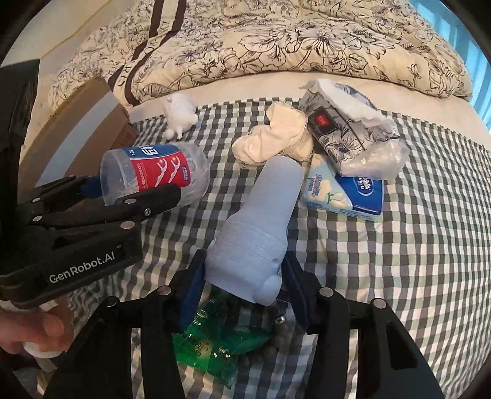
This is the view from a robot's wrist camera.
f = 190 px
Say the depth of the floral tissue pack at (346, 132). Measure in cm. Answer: ~14.2 centimetres
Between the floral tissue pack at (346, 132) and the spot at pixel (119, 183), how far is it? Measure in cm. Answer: ~18.9 centimetres
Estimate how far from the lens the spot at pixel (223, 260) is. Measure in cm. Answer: ~9.6 centimetres
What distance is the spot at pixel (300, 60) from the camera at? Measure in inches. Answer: ~10.0 inches
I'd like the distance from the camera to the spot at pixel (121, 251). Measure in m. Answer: ~0.068 metres
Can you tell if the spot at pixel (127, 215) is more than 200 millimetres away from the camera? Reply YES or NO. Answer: NO
